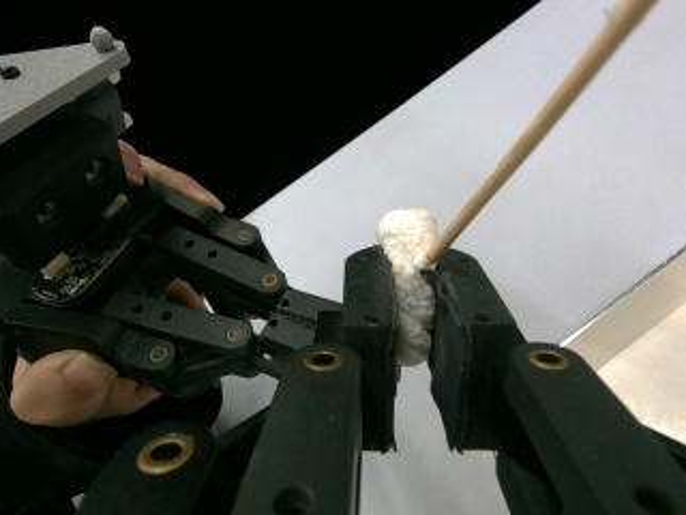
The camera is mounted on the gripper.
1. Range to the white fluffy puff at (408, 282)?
It's about 9.6 cm away.
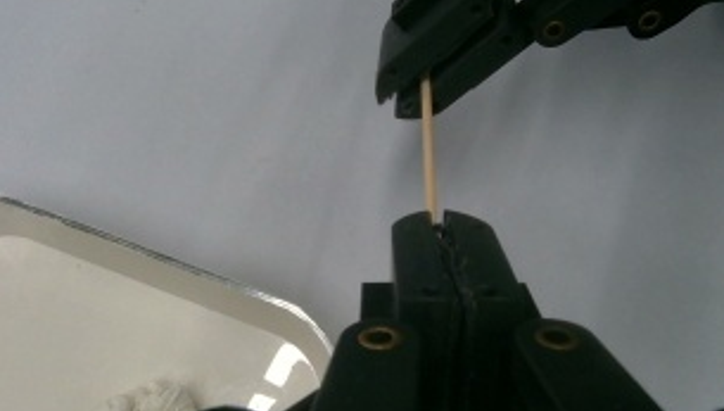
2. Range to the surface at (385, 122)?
It's about 18.6 cm away.
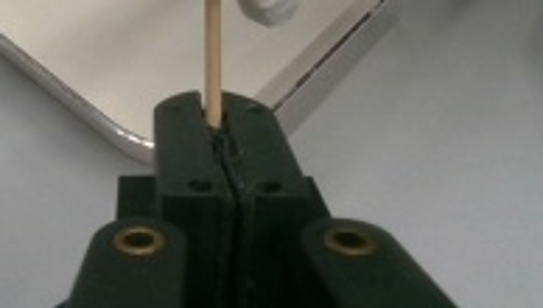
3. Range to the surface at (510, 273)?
It's about 19.5 cm away.
